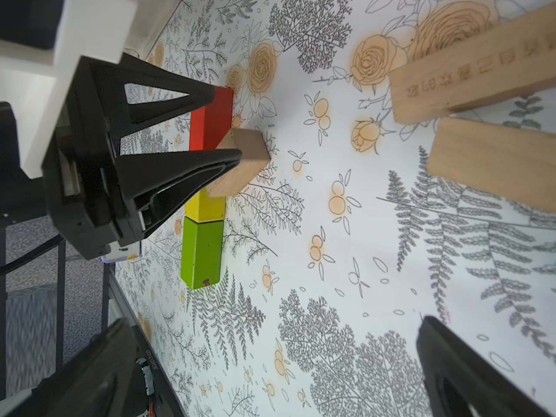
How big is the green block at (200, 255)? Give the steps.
Actual size ≈ 6.1 cm
Opposite edges: (199, 287), (203, 222)
Apparent size = √((203 − 199)² + (287 − 222)²) = 65 px
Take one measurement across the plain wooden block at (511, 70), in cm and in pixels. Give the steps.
Actual size ≈ 2.6 cm
Opposite edges: (499, 25), (518, 95)
Apparent size = √((518 − 499)² + (95 − 25)²) = 73 px
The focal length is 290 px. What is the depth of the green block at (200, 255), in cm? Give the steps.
Depth = focal length × actual size / apparent size = 290 × 6.1 / 65 = 27.2 cm
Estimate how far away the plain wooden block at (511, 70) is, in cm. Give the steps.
Depth = focal length × actual size / apparent size = 290 × 2.6 / 73 = 10.3 cm
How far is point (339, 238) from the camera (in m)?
0.18
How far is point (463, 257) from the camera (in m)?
0.13
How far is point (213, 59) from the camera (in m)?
0.31
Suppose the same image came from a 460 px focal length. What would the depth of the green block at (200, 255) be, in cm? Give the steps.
Depth = focal length × actual size / apparent size = 460 × 6.1 / 65 = 43.2 cm
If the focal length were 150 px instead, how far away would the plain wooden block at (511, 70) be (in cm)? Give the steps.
Depth = focal length × actual size / apparent size = 150 × 2.6 / 73 = 5.3 cm
